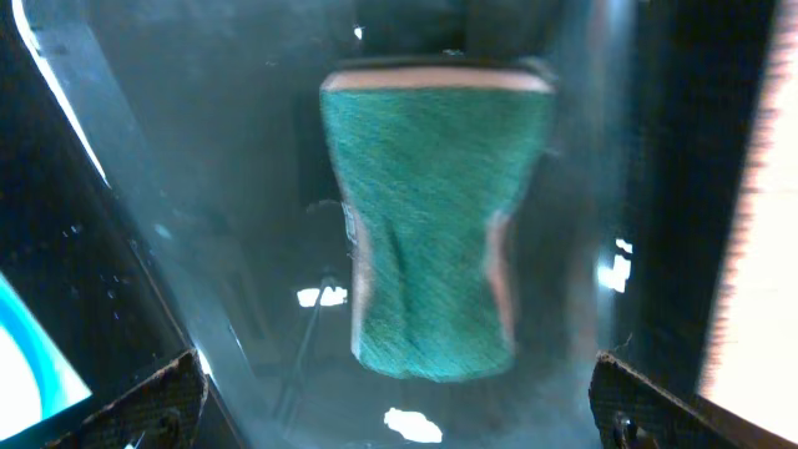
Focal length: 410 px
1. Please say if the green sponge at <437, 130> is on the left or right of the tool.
right
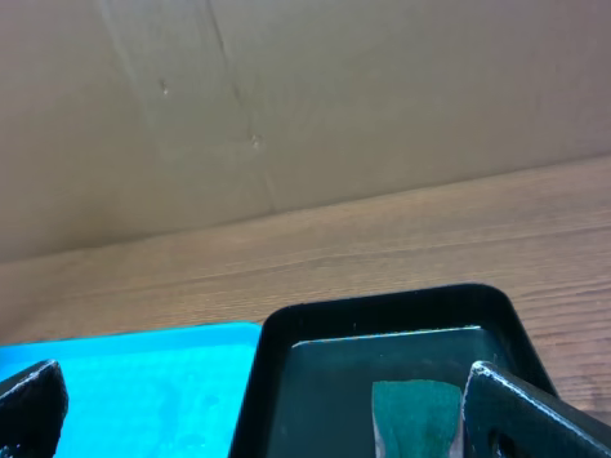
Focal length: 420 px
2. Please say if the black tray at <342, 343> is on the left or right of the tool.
right
